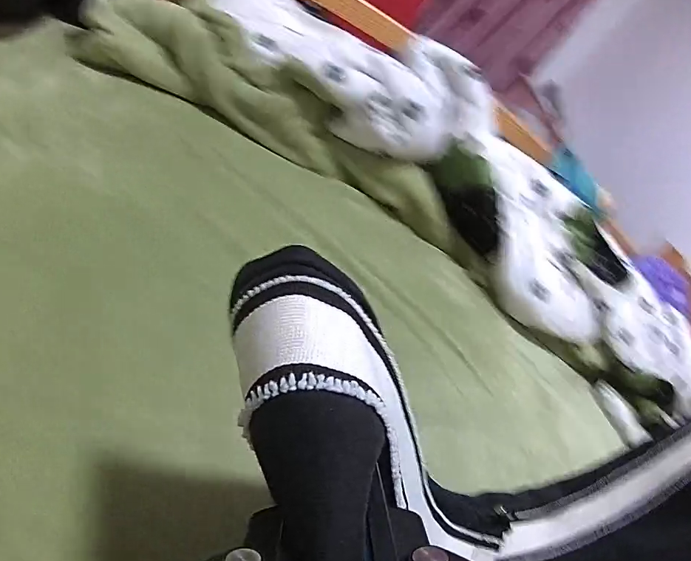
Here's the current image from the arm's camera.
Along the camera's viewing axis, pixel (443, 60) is 67.7 cm out.
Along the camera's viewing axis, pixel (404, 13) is 185.2 cm out.
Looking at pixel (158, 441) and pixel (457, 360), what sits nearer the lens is pixel (158, 441).
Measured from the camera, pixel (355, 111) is 63.9 cm away.
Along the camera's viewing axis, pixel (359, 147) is 68.2 cm out.
